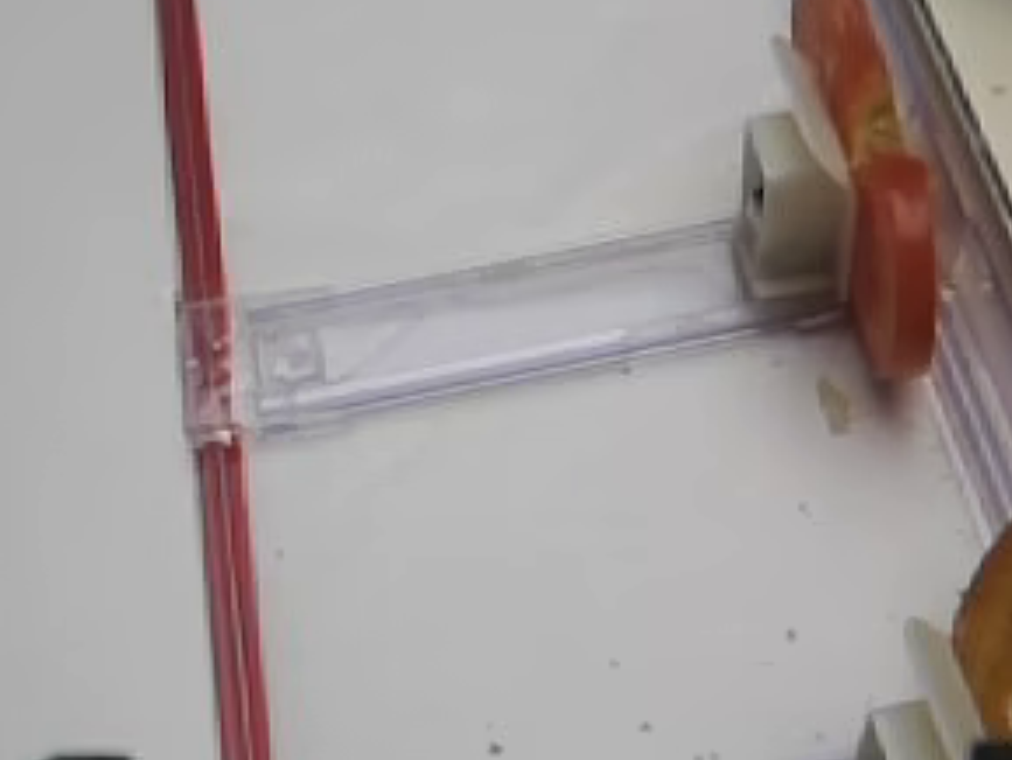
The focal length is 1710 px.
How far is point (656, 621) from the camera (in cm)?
35.9
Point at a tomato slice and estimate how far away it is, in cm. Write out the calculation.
Location: (891, 253)
Edge pixels: (885, 156), (899, 380)
Size in the image = √((899 - 885)² + (380 - 156)²) = 224 px
Real size ≈ 4.5 cm
Depth = focal length · real size / size in the image = 1710 · 4.5 / 224 = 34.4 cm
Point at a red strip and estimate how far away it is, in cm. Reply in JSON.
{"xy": [229, 544], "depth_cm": 37.6}
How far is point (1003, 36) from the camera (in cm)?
43.5
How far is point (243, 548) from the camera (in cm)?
37.5
